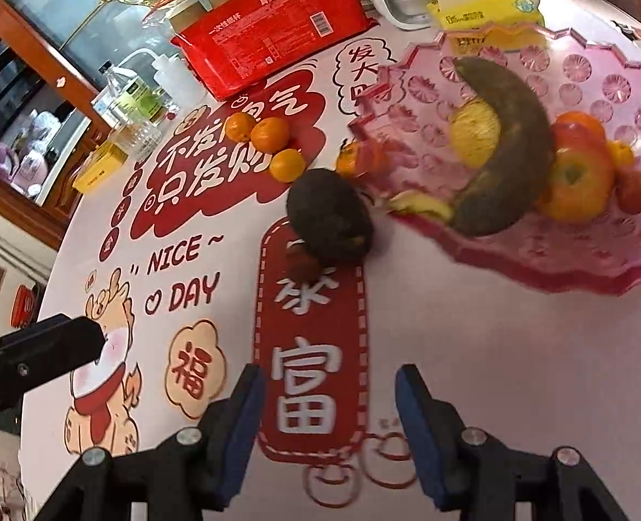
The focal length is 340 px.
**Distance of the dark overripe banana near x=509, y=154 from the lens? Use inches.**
In this image, the depth of the dark overripe banana near x=509, y=154 is roughly 5.8 in.

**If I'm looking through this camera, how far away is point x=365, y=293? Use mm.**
Looking through the camera, point x=365, y=293 is about 241 mm away.

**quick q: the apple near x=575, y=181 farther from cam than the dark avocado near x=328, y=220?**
Nope

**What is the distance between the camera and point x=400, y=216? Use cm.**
The range from the camera to point x=400, y=216 is 17.3 cm.

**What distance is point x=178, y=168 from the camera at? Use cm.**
In this image, the depth of point x=178, y=168 is roughly 47.5 cm.

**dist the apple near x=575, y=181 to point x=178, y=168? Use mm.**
A string stretched from the apple near x=575, y=181 to point x=178, y=168 would measure 501 mm.

